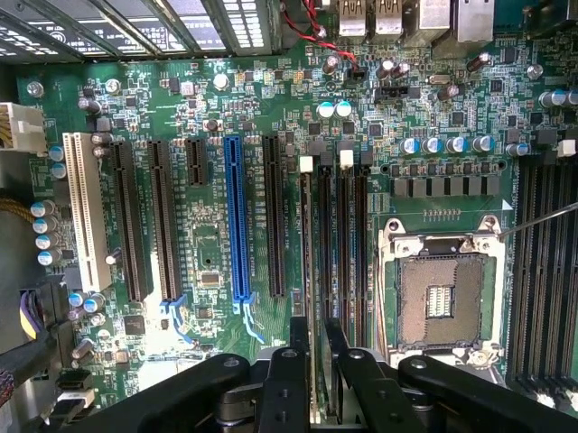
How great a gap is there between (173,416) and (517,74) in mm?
227

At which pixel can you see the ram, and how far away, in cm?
(308, 271), 20.6 cm

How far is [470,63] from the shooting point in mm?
189

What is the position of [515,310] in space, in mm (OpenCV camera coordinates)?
(137, 54, 212)

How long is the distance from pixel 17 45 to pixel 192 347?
0.180 metres

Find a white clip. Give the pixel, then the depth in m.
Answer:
(306, 164), 0.181 m

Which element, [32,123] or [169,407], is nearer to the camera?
[169,407]

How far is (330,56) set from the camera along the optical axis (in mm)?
190

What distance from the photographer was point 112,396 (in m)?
0.220

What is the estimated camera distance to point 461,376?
93 mm

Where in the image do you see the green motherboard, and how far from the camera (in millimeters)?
[209,253], 207 millimeters

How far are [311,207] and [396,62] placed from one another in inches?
3.58

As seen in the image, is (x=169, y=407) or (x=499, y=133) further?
(x=499, y=133)

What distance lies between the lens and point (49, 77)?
19.0 cm

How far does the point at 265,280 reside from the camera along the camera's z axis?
0.209 metres

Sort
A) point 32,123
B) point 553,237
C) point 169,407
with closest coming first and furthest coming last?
point 169,407
point 32,123
point 553,237

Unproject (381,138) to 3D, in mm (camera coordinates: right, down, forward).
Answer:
(52, -46, 197)

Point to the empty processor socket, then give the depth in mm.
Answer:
(442, 292), 210 mm

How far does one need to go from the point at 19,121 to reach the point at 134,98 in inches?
2.17

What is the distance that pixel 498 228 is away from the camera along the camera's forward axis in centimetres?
20.5

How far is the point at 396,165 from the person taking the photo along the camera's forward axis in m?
0.199
